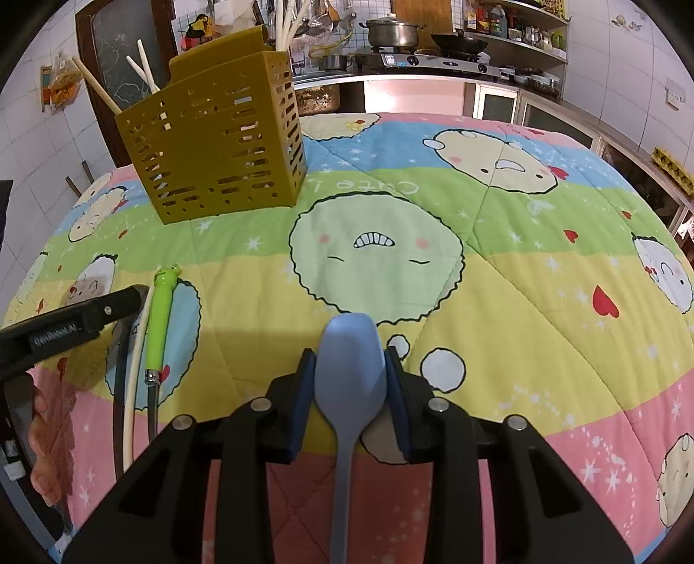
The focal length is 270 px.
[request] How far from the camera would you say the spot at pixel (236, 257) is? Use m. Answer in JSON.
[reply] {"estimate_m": 0.17}
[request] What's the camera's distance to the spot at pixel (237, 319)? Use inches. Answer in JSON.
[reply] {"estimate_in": 6}
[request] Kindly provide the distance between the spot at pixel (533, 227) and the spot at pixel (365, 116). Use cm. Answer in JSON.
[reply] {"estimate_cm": 28}
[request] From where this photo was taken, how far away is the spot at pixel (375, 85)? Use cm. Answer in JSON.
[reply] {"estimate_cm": 87}
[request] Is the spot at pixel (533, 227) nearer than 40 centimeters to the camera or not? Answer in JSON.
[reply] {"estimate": true}
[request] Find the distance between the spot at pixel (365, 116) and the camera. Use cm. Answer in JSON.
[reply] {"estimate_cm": 33}
